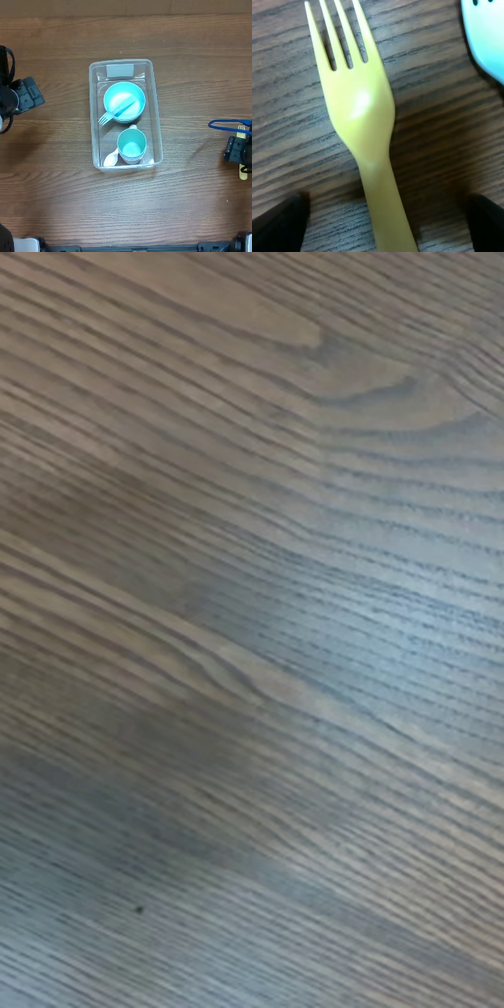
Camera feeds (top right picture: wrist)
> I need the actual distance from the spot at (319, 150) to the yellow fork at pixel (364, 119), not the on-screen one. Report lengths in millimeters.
About 26 mm.
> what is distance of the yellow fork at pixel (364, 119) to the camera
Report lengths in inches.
About 3.3 in.
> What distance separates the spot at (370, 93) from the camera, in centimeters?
About 8.4 cm.
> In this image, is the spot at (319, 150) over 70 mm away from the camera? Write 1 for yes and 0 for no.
1
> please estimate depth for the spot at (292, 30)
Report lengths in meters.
About 0.090 m.
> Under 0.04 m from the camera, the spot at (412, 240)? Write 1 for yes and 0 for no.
0
